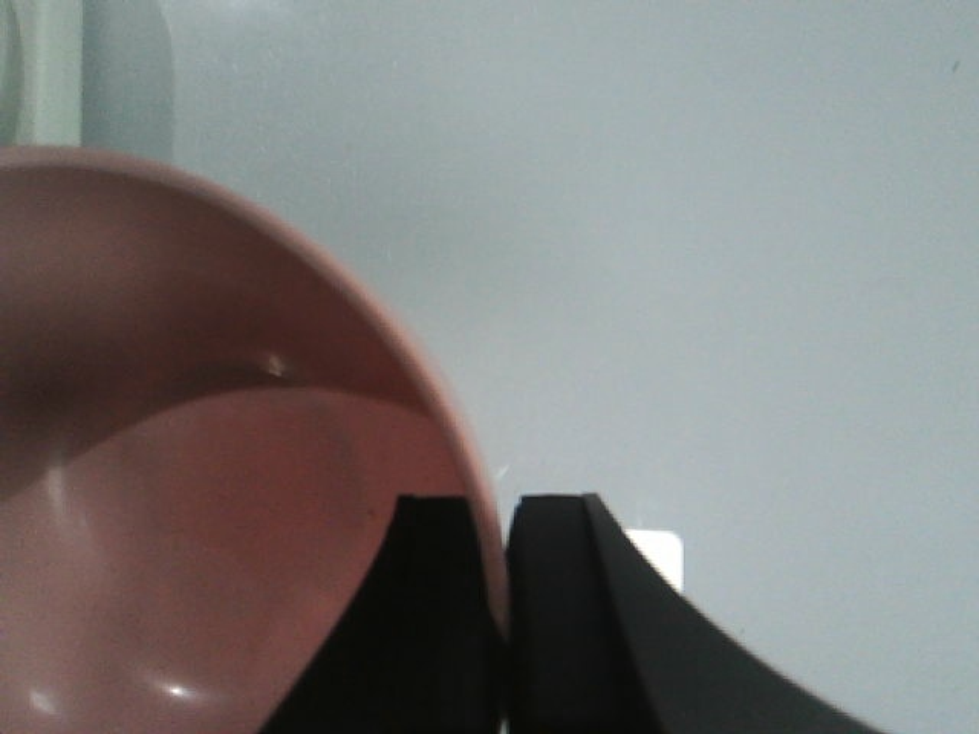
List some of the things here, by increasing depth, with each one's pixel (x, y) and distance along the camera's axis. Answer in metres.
white plastic object: [40, 40]; 0.250 m
white plastic object: [663, 549]; 0.310 m

